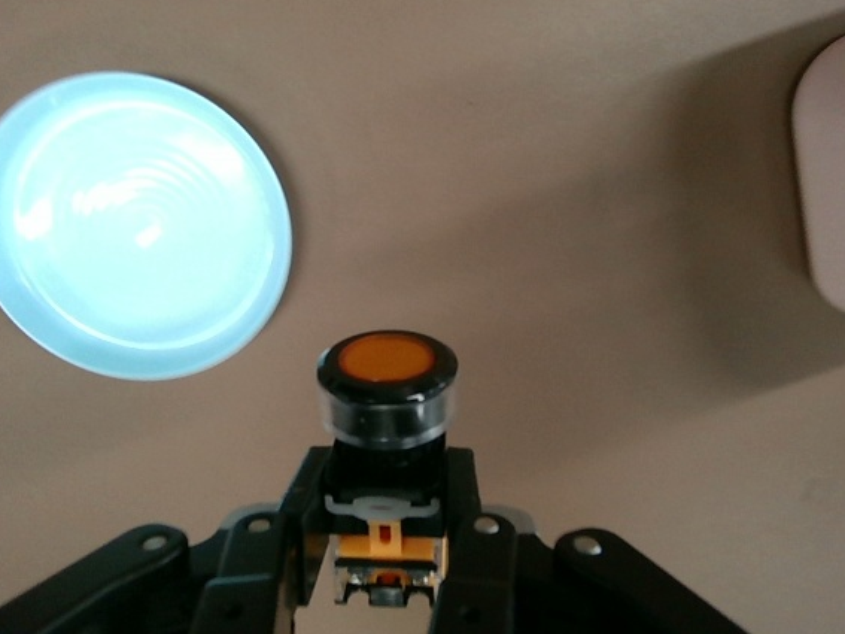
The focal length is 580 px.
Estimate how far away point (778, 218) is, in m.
0.411
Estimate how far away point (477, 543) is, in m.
0.111
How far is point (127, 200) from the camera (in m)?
0.353
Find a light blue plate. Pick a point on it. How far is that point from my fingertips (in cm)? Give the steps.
Where the fingertips would meet: at (387, 500), depth ≈ 16.4 cm
Light blue plate: at (128, 217), depth ≈ 35.5 cm
Forward = object depth - fingertip depth = 35.5 - 16.4 = 19.1 cm
Right of the fingertips ≈ -17.2 cm
Down from the fingertips ≈ -10.3 cm
Distance = √(forward² + right² + down²) = √(19.1² + (-17.2)² + (-10.3)²) = 27.7 cm
